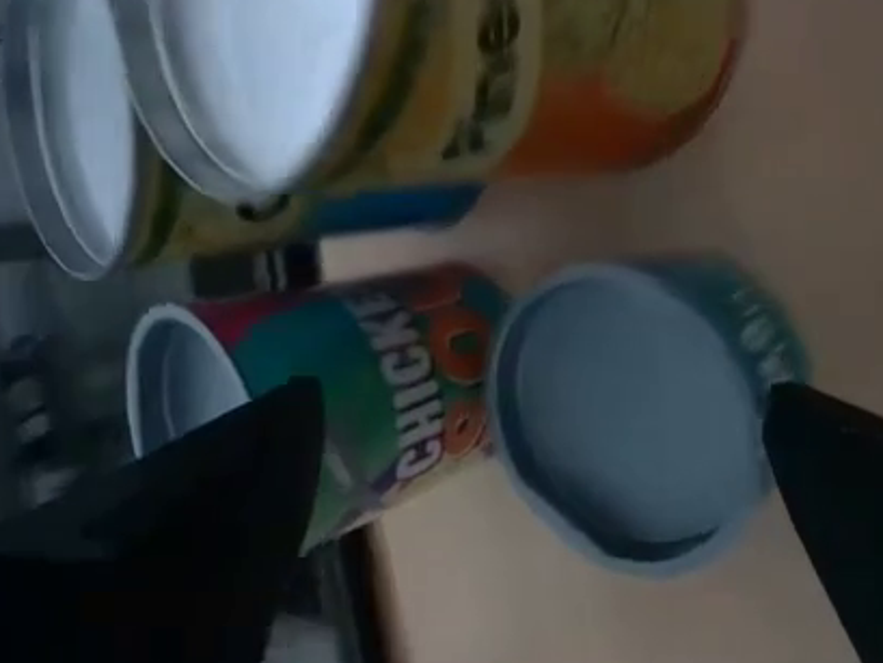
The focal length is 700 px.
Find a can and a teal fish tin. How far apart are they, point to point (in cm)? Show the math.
Can: at (381, 335), depth ≈ 14.9 cm
Teal fish tin: at (646, 346), depth ≈ 13.7 cm
Gap in the image plane ≈ 5.4 cm
Depth gap = 14.9 − 13.7 = 1.2 cm
Straight-line distance = √(gap in the image plane² + depth gap²) = √(5.4² + 1.2²) = 5.5 cm
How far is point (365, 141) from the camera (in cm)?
8.8
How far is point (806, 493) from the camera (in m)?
0.10
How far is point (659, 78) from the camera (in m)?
0.13
